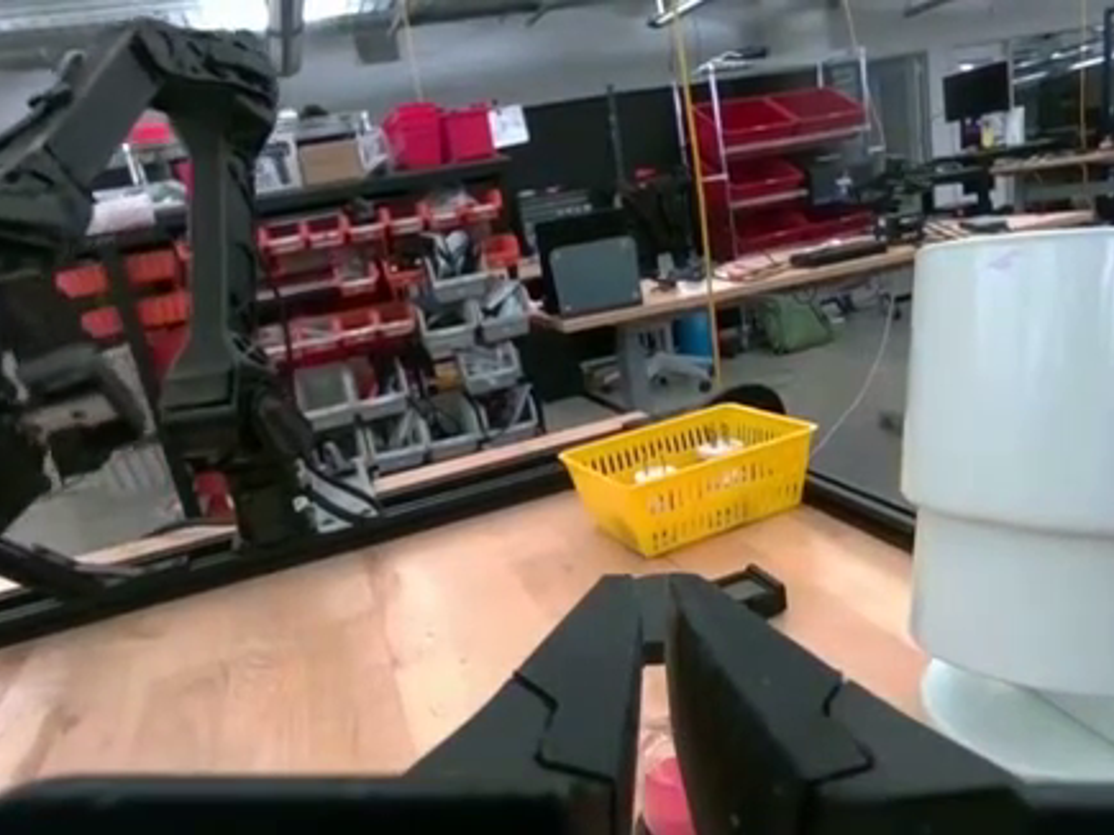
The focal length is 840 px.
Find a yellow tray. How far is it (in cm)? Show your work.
Pixel: (690, 480)
Edges: (589, 513), (812, 430)
Apparent size = sqrt((812 - 589)**2 + (513 - 430)**2) = 238 px
True size ~ 16.2 cm
Distance from the camera = focal length * true size / apparent size = 840 * 16.2 / 238 = 57.2 cm
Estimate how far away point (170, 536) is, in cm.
75.8
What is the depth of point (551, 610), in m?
0.505
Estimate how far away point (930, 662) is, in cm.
38.8
